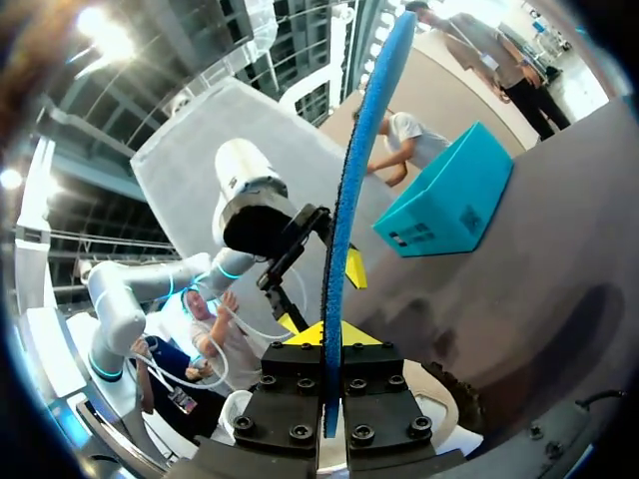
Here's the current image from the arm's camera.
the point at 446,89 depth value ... 139 cm.
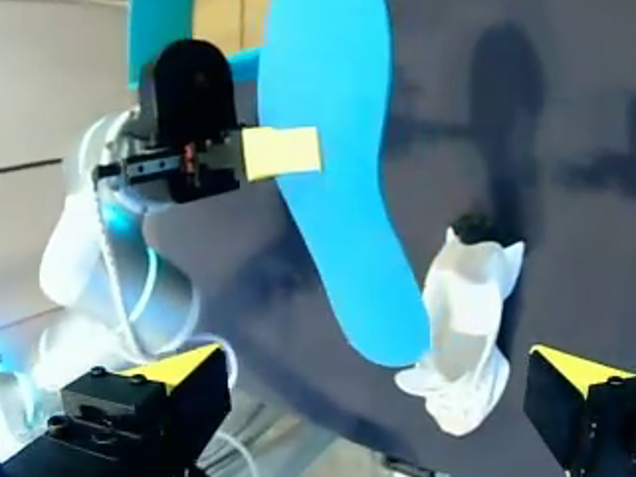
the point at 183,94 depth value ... 27 cm.
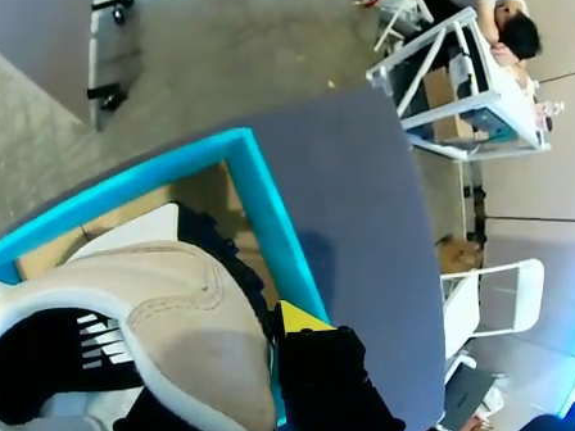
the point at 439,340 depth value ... 52 cm.
